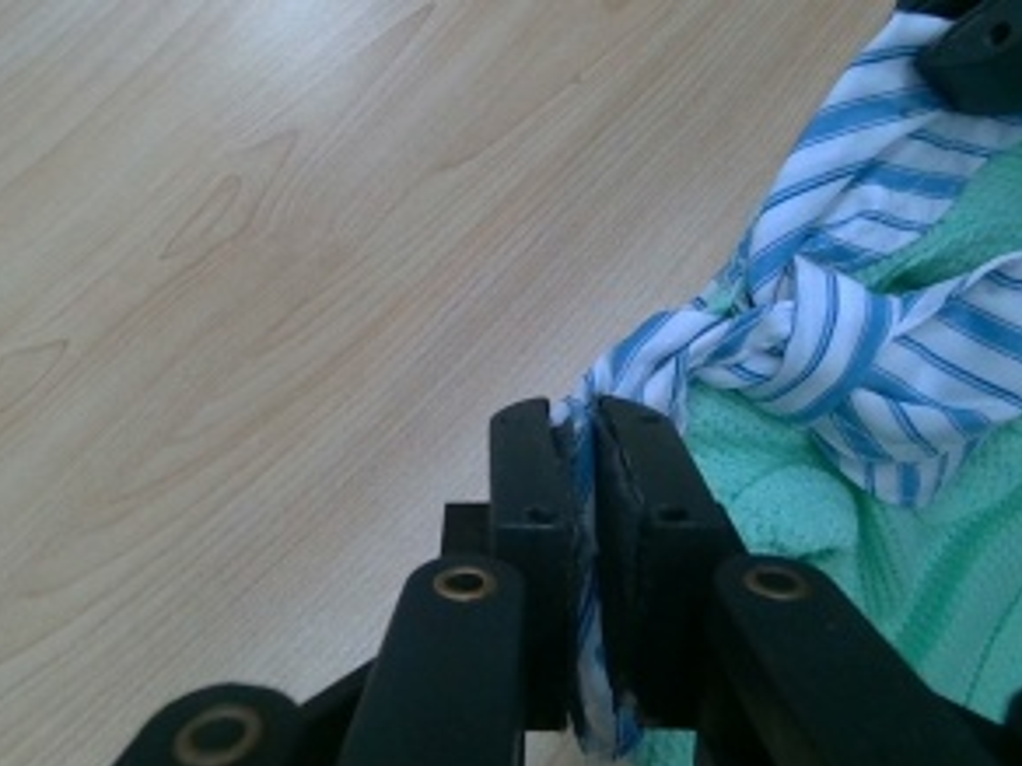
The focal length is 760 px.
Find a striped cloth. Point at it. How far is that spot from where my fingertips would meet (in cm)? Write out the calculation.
Where the fingertips would meet: at (562, 463), depth ≈ 11.2 cm
Striped cloth: at (894, 372), depth ≈ 10.0 cm
Forward = object depth - fingertip depth = 10.0 - 11.2 = -1.2 cm
Right of the fingertips ≈ 4.3 cm
Down from the fingertips ≈ -1.3 cm
Straight-line distance = sqrt(forward^2 + right^2 + down^2) = sqrt((-1.2)^2 + 4.3^2 + (-1.3)^2) = 4.6 cm
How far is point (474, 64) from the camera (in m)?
0.256
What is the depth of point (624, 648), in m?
0.078
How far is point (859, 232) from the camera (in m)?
0.106
